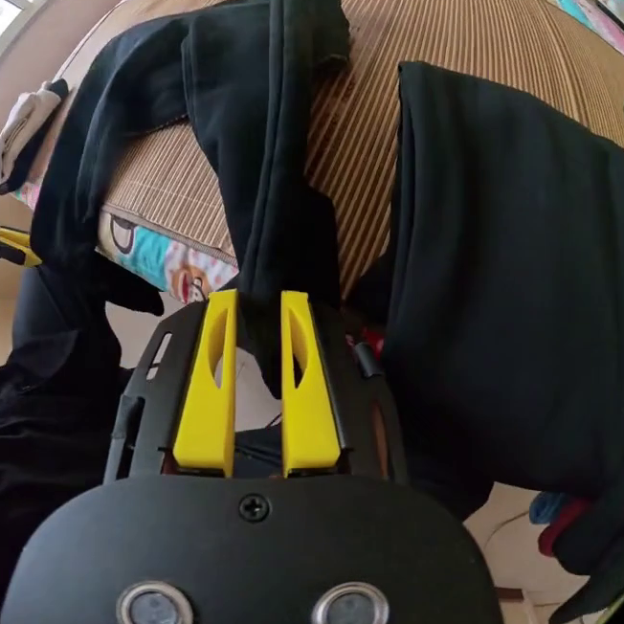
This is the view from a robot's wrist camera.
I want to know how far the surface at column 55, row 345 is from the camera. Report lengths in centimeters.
35.4 centimeters
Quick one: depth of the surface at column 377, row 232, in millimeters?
258 millimeters
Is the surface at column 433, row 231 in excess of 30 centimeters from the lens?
No
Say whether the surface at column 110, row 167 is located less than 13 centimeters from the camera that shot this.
No
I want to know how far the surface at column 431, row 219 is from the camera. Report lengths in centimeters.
16.7 centimeters
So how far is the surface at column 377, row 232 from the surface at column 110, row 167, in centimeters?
42.5 centimeters
